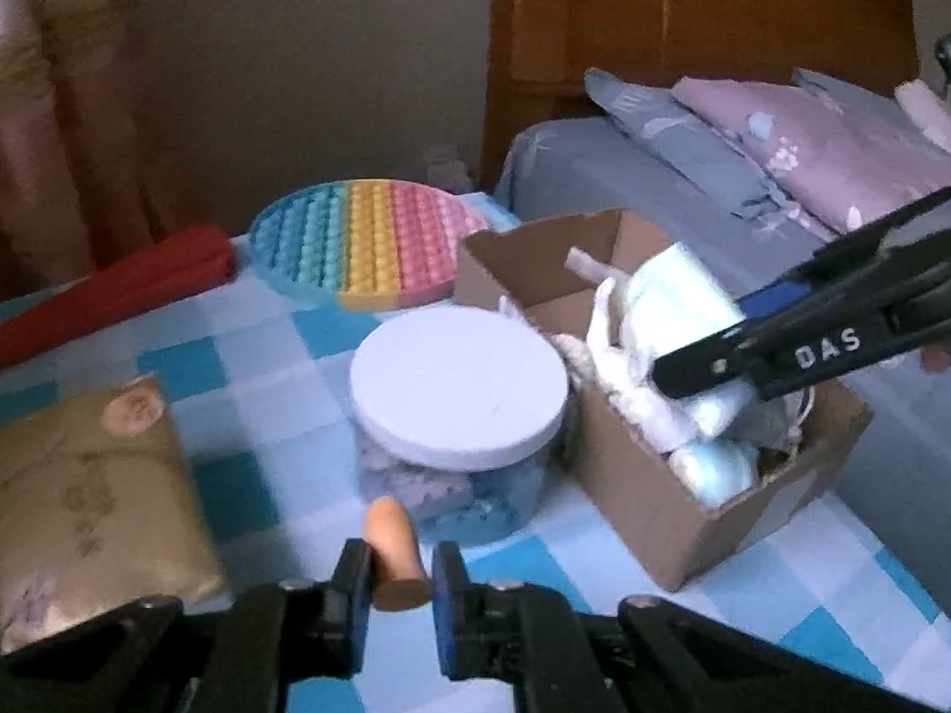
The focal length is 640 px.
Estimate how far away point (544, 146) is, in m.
1.014
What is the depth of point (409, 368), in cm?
27.9
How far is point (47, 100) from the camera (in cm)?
42.4
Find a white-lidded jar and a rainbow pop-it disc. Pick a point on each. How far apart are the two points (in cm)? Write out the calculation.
White-lidded jar: pixel (460, 397), depth ≈ 26.7 cm
Rainbow pop-it disc: pixel (359, 242), depth ≈ 48.2 cm
Offset in the image plane ≈ 13.3 cm
Depth offset = 48.2 - 26.7 = 21.5 cm
Total distance = √(offset in the image plane² + depth offset²) = √(13.3² + 21.5²) = 25.3 cm
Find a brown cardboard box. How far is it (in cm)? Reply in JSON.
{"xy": [660, 522], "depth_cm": 25.5}
